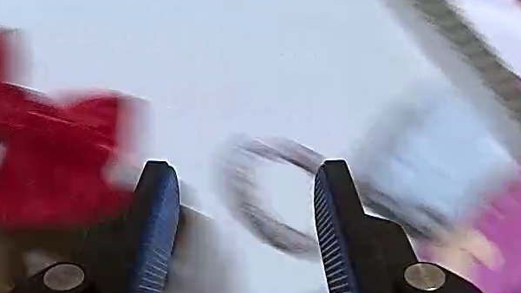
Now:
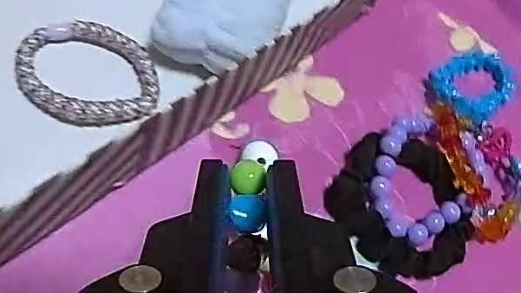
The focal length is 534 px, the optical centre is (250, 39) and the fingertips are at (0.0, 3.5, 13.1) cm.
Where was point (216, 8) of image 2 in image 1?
[432, 169]
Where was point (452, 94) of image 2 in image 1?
out of view
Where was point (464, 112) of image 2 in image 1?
out of view
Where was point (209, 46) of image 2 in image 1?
[421, 205]
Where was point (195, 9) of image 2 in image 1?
[417, 168]
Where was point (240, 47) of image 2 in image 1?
[446, 211]
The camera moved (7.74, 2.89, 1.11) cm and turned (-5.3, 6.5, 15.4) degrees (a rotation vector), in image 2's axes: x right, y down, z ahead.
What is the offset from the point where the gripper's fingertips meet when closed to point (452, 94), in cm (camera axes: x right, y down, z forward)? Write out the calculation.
In image 1: out of view, so can't triangulate
Depth by eye ≈ 24.8 cm
Right of the camera ≈ 9.9 cm
Down from the camera ≈ 2.7 cm
Offset = (right, down, depth) − fingertips = (9.9, 2.7, 24.8) − (0.0, 3.5, 13.1) = (9.9, -0.8, 11.7) cm
Between the fingers? no
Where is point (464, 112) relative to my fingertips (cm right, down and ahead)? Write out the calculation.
In image 1: out of view, so can't triangulate
Depth by eye ≈ 24.1 cm
Right of the camera ≈ 10.3 cm
Down from the camera ≈ 3.5 cm
Offset = (right, down, depth) − fingertips = (10.3, 3.5, 24.1) − (0.0, 3.5, 13.1) = (10.3, 0.0, 11.0) cm
Between the fingers? no
